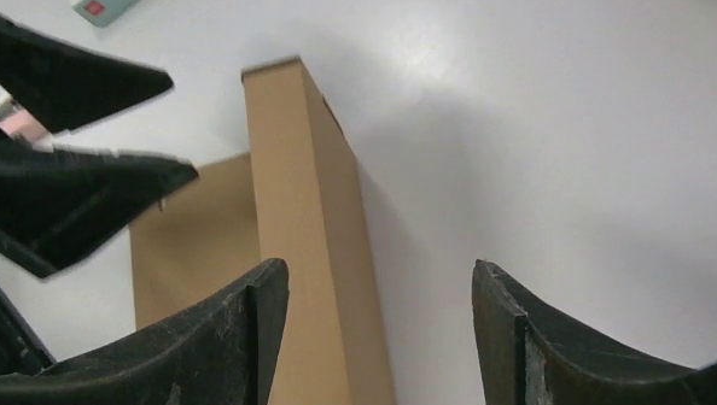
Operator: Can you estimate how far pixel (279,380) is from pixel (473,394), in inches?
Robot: 5.9 inches
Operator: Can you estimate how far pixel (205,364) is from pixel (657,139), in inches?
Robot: 12.1 inches
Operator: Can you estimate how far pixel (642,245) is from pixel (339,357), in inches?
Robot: 7.8 inches
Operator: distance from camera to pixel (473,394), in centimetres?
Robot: 31.3 centimetres
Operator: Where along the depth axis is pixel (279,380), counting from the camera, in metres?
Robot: 0.214 metres
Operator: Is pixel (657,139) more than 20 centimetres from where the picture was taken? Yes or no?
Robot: yes
